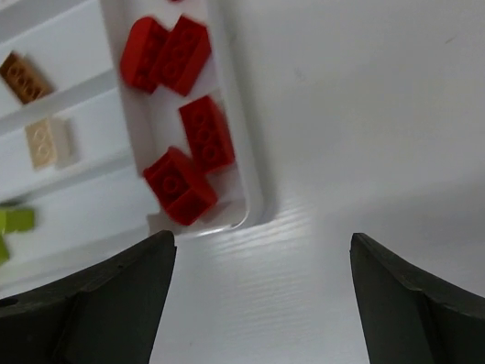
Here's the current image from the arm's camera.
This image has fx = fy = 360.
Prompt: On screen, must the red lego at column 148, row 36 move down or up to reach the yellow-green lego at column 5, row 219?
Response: Down

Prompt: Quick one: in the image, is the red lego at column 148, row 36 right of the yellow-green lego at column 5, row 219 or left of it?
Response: Right

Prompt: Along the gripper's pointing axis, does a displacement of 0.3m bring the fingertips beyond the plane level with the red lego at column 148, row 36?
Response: Yes

